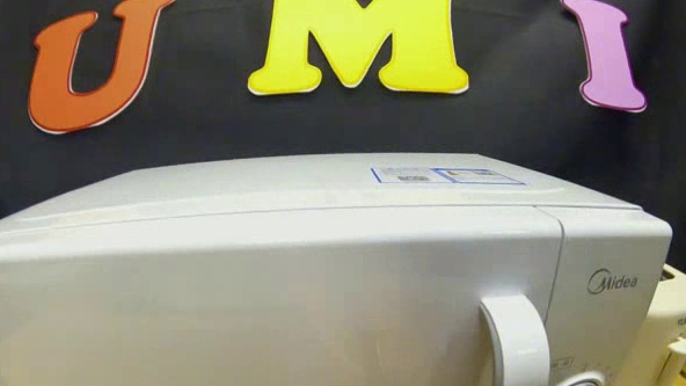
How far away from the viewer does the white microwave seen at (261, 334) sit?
4.8 inches
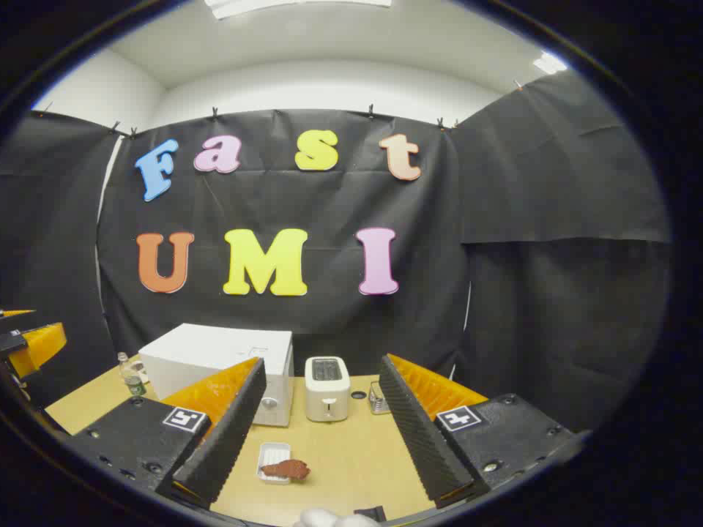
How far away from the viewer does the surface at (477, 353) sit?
35.9 inches
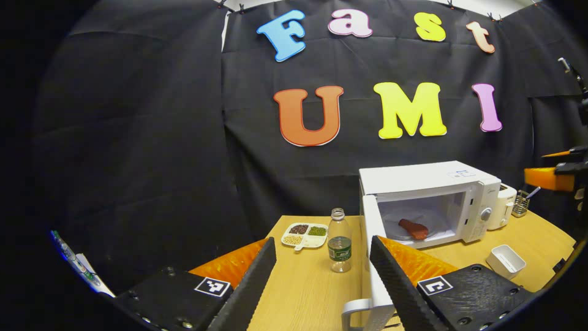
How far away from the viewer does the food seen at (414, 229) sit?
19.0 inches
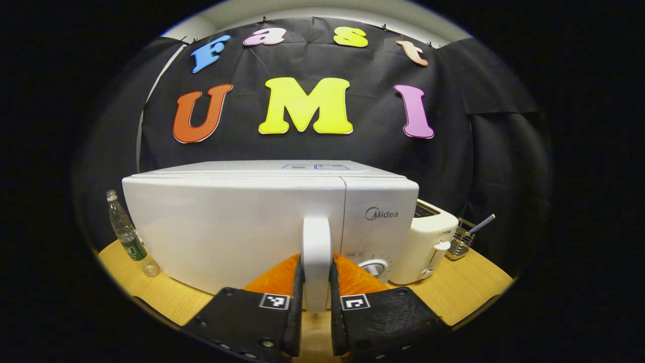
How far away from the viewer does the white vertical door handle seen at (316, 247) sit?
4.1 inches
